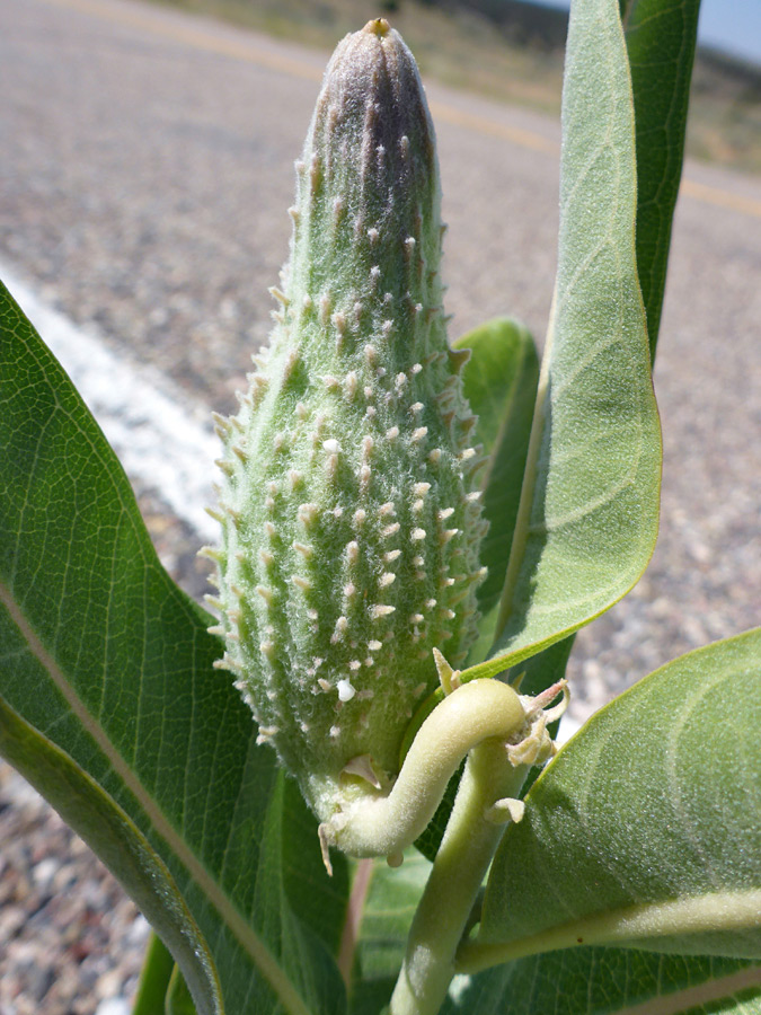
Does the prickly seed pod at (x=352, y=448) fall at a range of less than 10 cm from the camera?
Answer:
No
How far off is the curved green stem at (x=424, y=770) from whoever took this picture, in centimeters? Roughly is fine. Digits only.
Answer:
14
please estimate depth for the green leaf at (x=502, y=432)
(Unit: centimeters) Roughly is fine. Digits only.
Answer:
22
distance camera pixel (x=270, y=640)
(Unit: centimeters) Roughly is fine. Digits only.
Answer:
15
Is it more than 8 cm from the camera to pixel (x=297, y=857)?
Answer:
Yes
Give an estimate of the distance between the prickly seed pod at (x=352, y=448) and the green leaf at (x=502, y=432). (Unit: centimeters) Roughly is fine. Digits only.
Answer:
7
